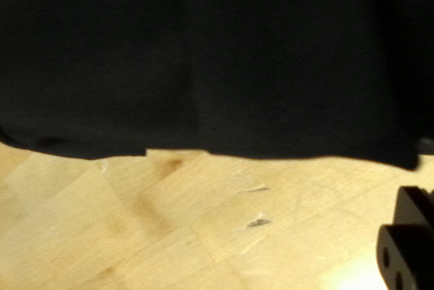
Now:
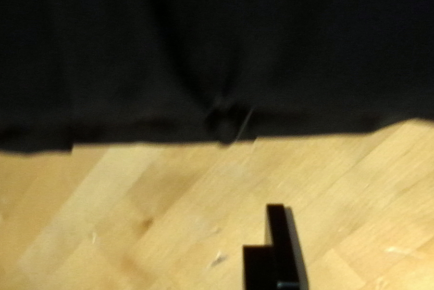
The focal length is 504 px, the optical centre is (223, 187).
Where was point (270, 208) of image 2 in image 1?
moved
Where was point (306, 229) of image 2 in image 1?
[379, 206]
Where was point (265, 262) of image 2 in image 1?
on the gripper
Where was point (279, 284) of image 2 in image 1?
on the gripper
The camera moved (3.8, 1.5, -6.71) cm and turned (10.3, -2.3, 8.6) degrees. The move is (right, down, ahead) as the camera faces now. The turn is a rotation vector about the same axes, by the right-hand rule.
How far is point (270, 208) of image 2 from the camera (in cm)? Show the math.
In image 1: it moved, so can't triangulate
Estimated depth ≈ 14.0 cm
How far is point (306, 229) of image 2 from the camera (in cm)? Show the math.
In image 1: (379, 206)
Lens distortion: small
With the camera's turn undone = (379, 206) rotated by (-10.3, 2.3, -8.6) degrees = (413, 273)
Parallax in x = 413 − 306 = 107 px
Pixels from centre = 413 − 223 = 190 px
Depth = (focal length × move right − pixels from centre × move ahead) ÷ parallax = (504 × 3.8 − 190 × (-6.71)) ÷ 107 = (1915.2 − (-1274.9)) ÷ 107 = 3190.1 ÷ 107 = 29.8 cm
